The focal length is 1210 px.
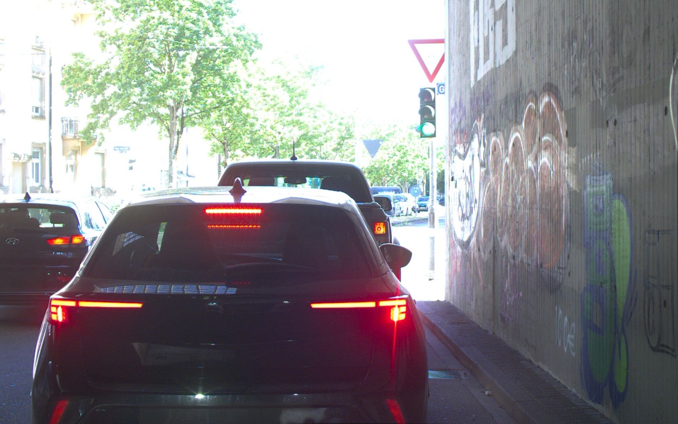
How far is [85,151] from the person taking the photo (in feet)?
209

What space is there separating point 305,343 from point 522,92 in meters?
6.31

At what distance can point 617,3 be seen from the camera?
293 inches

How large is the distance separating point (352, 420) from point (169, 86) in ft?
165

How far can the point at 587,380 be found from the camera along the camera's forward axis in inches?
325

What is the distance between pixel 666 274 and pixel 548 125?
324cm

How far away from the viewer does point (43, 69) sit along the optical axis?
192ft

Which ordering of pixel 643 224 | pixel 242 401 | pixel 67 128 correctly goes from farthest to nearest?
pixel 67 128 > pixel 643 224 > pixel 242 401

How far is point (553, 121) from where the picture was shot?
9.46m

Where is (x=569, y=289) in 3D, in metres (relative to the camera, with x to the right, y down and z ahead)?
(1.70, 0.59, 8.82)

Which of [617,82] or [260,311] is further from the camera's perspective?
[617,82]

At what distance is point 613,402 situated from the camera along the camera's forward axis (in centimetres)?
746

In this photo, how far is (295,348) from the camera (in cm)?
494

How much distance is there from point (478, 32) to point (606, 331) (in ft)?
21.6

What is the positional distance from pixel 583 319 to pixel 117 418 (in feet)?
14.0

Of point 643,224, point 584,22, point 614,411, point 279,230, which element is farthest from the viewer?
point 584,22

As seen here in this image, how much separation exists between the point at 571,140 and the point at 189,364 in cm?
462

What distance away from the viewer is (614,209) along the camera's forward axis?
745cm

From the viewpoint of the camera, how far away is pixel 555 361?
947cm

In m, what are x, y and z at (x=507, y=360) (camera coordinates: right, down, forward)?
(1.46, 1.29, 10.33)

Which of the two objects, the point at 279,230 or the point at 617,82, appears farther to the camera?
the point at 617,82

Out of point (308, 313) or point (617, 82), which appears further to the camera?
point (617, 82)

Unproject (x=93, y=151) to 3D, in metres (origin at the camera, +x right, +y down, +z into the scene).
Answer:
(-12.90, -2.95, 64.22)
